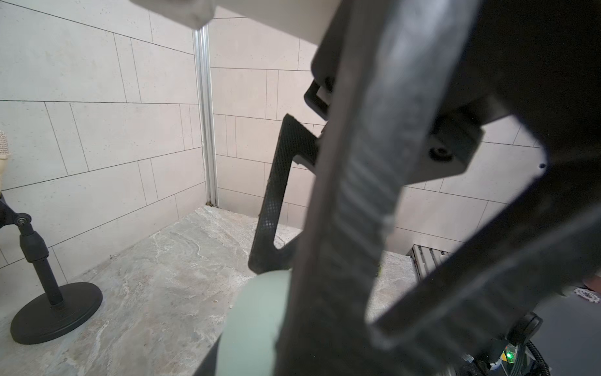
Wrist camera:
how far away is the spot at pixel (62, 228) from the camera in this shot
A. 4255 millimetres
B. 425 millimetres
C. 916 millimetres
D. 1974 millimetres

B. 425 millimetres

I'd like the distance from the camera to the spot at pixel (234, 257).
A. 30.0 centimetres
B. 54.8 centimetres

B. 54.8 centimetres

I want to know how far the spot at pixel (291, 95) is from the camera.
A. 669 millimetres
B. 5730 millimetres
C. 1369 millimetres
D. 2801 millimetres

A. 669 millimetres

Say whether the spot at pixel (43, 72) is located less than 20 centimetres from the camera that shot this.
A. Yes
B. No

B. No

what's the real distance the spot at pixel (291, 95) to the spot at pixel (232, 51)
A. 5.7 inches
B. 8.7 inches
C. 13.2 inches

B. 8.7 inches

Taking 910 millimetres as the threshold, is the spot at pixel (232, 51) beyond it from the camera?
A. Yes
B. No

B. No

